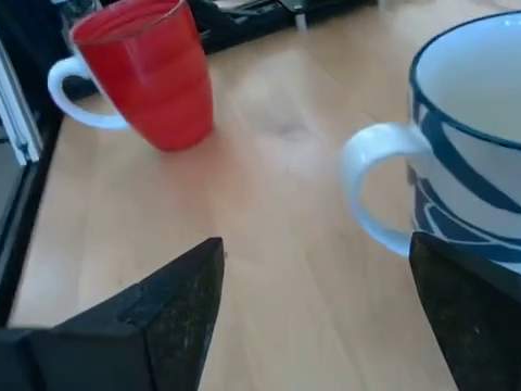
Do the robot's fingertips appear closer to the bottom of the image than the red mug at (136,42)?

yes

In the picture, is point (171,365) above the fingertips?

no

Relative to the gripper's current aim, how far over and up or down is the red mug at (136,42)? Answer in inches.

4.2 to the left; 2.7 up

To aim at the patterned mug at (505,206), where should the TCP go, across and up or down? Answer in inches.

2.3 to the right; 0.6 up

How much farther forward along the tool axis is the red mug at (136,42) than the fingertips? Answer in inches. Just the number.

6.1

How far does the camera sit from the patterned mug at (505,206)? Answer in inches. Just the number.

4.2

